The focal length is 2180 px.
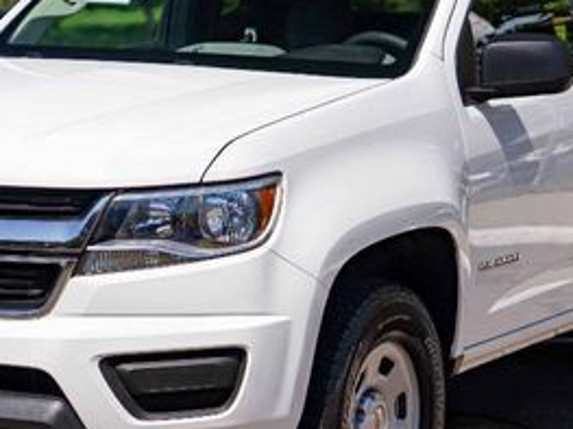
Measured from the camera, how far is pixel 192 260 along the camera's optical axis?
18.9 ft

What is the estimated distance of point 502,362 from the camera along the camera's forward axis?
974cm

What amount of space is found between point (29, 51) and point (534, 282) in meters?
1.89

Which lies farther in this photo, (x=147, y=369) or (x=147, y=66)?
(x=147, y=66)

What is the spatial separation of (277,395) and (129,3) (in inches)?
81.3

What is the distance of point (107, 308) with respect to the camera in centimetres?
573

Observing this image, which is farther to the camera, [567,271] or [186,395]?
[567,271]

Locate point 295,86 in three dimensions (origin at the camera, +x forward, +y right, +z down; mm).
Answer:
(6559, 26, -387)

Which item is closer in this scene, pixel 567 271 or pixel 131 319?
pixel 131 319

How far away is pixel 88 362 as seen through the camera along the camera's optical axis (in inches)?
225

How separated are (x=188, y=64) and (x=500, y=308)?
1297 mm

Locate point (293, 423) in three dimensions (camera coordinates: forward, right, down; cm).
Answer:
(594, 2, 57)

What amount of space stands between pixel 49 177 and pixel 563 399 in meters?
3.79

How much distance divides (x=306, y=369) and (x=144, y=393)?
466 millimetres

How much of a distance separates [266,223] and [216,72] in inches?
43.8

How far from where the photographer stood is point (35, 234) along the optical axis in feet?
18.9

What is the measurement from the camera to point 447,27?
7.01 metres

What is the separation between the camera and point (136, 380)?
18.9ft

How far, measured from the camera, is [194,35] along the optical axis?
24.4 ft

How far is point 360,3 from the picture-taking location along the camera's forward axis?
757 centimetres

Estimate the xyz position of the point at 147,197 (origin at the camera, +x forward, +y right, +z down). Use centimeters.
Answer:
(576, -37, -5)
